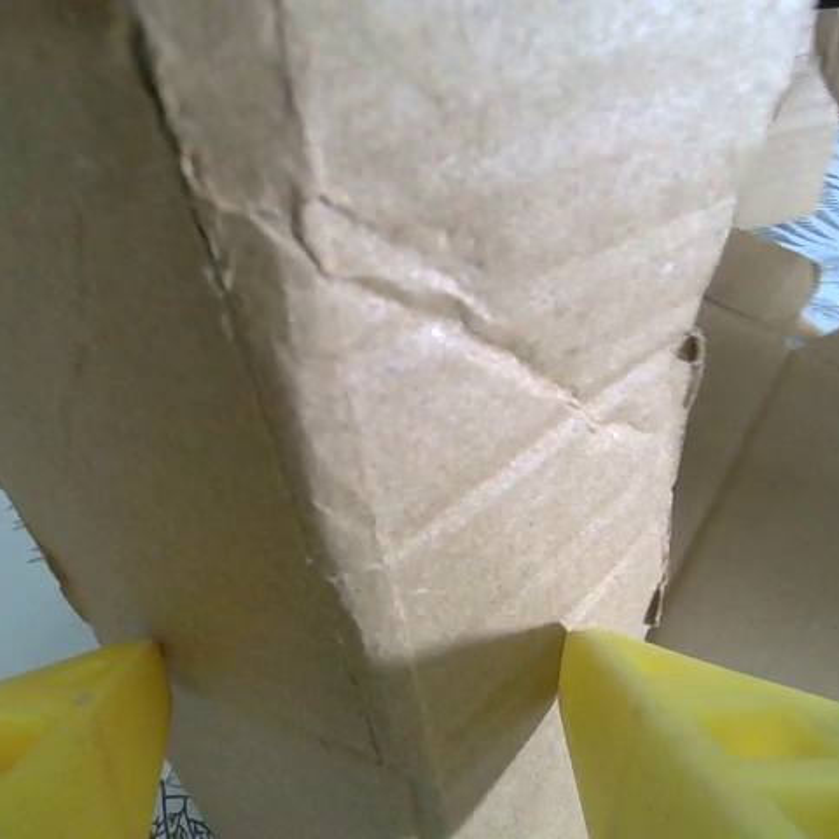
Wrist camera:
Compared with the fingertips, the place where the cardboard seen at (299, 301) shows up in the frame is higher.
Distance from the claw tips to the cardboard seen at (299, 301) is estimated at 2.5 in.
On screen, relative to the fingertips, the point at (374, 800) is lower.
